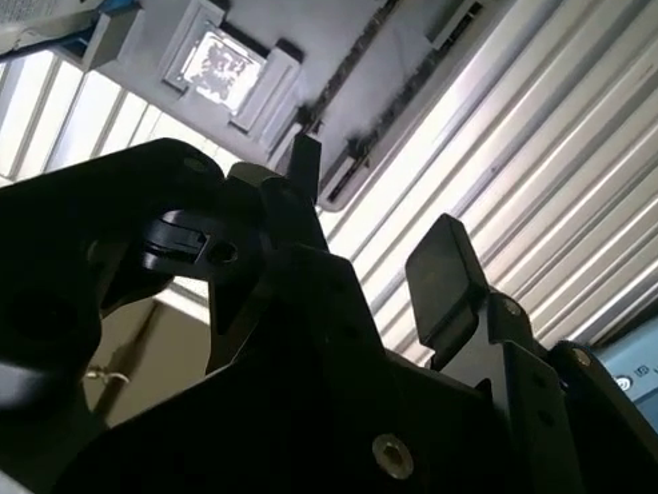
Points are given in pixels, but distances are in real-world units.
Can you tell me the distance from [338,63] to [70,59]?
0.138m

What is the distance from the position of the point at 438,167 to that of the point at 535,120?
0.065 meters

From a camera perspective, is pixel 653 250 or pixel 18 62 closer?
pixel 18 62

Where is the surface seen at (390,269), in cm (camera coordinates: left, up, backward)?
(-4.4, -1.5, -37.3)

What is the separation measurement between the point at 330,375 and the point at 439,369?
57mm

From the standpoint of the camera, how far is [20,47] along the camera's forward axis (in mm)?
218

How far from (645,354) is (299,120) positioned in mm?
288

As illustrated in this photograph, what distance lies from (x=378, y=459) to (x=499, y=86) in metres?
0.282

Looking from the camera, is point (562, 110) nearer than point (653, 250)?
Yes

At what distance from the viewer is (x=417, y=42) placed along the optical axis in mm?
281

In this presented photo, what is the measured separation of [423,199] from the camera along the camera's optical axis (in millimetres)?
342

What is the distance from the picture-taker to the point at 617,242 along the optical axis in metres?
0.351

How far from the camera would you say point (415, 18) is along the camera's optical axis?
27.5 centimetres

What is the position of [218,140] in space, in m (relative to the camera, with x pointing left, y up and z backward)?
(0.067, 0.065, -0.320)

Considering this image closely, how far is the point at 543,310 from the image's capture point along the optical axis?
0.385 m

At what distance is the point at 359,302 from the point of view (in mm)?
90

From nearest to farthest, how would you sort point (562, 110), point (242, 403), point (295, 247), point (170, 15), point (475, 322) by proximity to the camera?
point (242, 403)
point (295, 247)
point (475, 322)
point (170, 15)
point (562, 110)

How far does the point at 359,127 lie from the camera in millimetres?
309

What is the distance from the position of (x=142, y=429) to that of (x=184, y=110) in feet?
0.893

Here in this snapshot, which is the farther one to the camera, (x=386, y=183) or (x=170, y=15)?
(x=386, y=183)

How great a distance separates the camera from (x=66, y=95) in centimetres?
31.8

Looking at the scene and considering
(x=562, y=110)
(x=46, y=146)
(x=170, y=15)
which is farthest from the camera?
(x=46, y=146)

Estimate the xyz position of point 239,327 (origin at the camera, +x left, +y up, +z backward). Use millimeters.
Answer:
(16, -15, -99)
